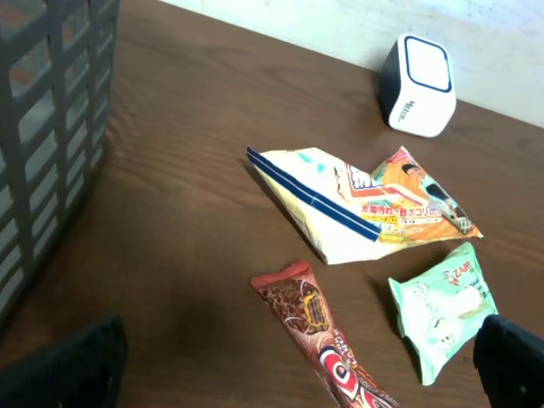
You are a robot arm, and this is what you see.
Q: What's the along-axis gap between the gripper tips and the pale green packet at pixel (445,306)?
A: 16.0cm.
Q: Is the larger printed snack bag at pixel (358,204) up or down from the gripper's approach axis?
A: Down.
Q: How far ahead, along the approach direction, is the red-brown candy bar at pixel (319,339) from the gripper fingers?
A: 11.5cm.
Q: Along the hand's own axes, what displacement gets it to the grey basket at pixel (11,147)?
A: 10.3cm to the left, then 3.3cm up, then 5.6cm forward.
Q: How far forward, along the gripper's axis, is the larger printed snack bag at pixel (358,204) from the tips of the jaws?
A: 20.4cm.
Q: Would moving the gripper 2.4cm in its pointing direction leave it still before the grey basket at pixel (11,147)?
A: Yes.
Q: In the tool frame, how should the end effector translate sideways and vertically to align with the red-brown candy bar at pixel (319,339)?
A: 1.5cm to the right, then 12.1cm down.
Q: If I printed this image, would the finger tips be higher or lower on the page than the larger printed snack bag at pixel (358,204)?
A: Lower.
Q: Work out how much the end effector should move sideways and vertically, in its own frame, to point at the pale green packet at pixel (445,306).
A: 12.0cm to the right, then 13.3cm down.
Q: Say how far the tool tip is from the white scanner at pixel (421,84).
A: 44.9cm.
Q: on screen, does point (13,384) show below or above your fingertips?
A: Below.
